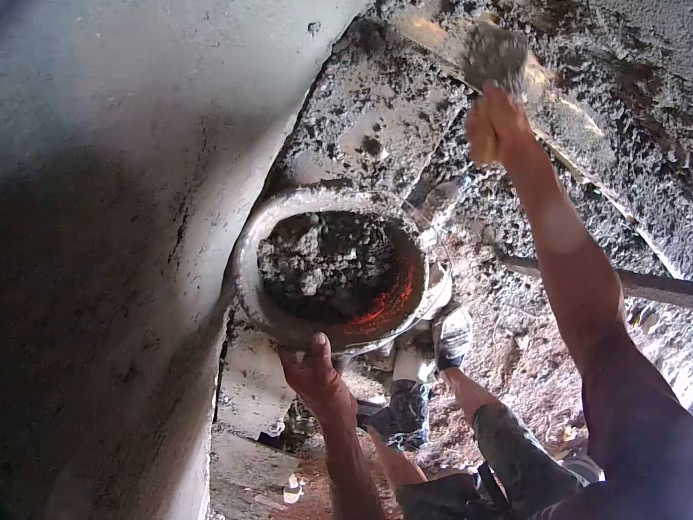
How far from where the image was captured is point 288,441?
1204mm

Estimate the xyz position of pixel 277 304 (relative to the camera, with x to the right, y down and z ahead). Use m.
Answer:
(-0.111, 0.070, 0.482)

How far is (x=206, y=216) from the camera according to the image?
23.5 centimetres

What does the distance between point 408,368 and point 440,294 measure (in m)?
0.232

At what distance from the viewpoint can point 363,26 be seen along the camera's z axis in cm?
38.0

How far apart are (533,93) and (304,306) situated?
1.745ft

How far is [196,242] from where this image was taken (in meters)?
0.238

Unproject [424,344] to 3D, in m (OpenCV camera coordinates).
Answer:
(0.229, 0.254, 0.878)

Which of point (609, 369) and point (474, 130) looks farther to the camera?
point (474, 130)

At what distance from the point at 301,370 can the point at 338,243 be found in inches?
7.82

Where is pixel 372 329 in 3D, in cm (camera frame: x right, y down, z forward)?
(3.7, 10.1, 44.3)

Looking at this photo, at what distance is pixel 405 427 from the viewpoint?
24.64 inches

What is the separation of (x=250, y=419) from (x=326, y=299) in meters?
0.802

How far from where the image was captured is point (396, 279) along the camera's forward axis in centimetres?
48.3

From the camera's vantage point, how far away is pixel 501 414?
0.471m

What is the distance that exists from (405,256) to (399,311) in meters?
0.085

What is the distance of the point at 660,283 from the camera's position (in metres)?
0.264

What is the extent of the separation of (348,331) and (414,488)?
1.788 feet

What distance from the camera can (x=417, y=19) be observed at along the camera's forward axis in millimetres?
374
